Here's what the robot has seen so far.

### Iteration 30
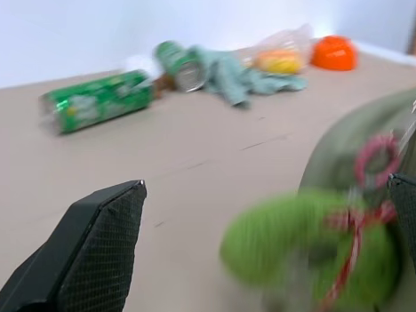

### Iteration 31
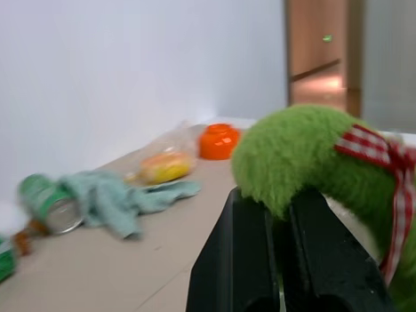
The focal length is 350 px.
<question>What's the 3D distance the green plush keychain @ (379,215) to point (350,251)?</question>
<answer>2.2 centimeters.</answer>
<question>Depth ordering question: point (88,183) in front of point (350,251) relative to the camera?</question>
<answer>No.</answer>
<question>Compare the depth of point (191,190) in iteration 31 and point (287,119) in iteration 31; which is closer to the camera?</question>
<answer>Point (287,119) in iteration 31.</answer>
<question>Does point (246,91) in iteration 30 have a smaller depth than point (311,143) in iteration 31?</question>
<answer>No.</answer>
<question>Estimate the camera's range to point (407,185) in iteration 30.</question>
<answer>9.1 centimeters.</answer>
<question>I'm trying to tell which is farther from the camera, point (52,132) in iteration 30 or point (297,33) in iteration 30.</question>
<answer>Point (297,33) in iteration 30.</answer>
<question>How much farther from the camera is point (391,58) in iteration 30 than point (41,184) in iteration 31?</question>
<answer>25.7 centimeters.</answer>
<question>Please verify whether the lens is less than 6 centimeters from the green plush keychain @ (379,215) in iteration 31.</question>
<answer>No.</answer>
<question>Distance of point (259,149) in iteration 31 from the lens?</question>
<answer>8.2 centimeters.</answer>
